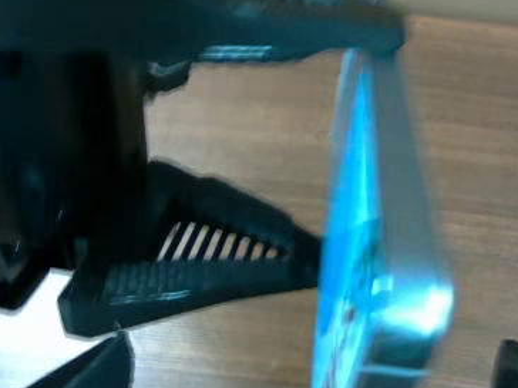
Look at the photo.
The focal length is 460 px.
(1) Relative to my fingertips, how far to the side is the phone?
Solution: right by 0.3 in
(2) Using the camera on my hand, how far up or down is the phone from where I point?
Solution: up by 1.6 in
